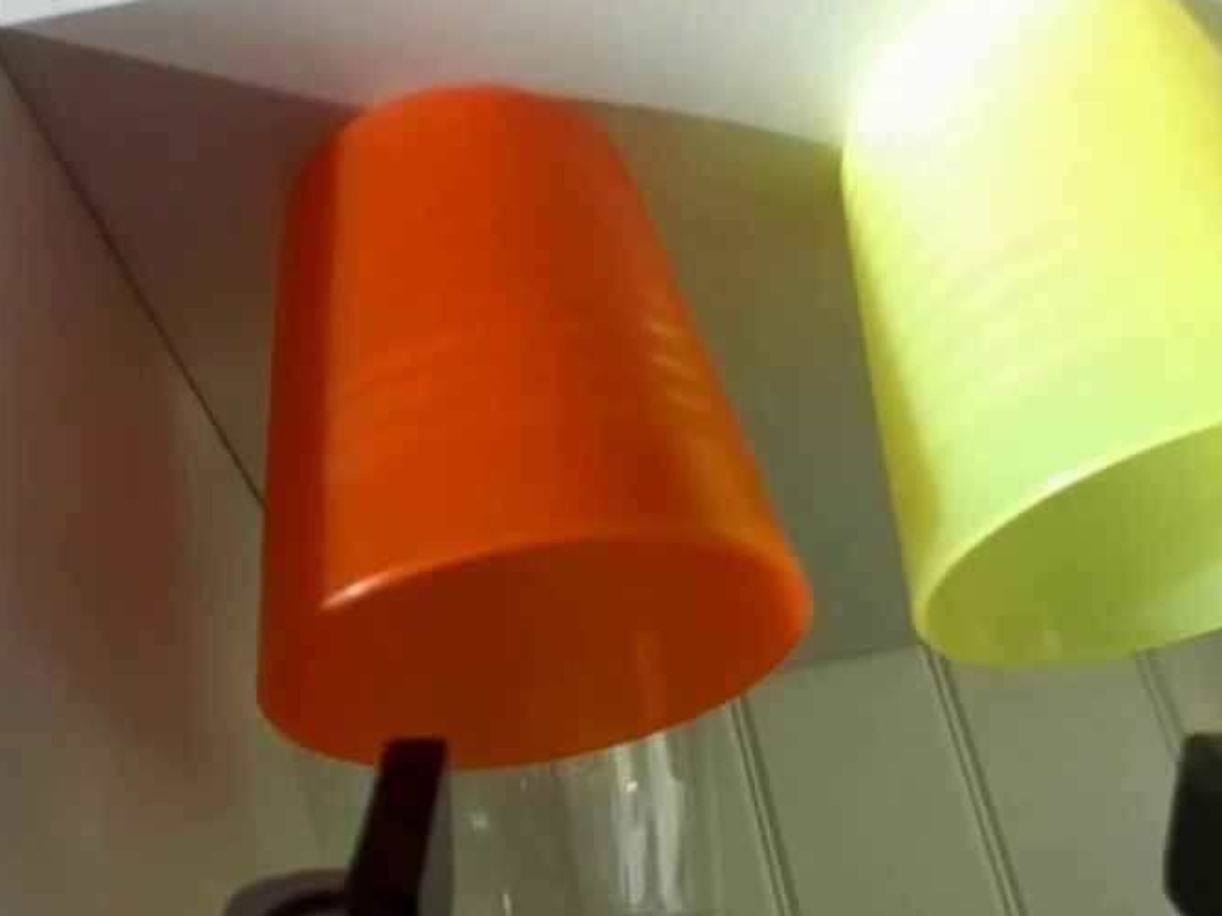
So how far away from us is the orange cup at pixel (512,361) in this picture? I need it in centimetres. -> 16.7 centimetres from the camera.
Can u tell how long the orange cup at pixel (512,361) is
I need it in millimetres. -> About 102 millimetres, I think.
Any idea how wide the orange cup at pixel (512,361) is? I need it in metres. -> Somewhere near 0.064 metres.
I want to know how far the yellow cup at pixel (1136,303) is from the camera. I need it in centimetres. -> Close to 16.8 centimetres.
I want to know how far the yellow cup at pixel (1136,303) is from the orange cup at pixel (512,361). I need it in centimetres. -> It comes to 7.8 centimetres.
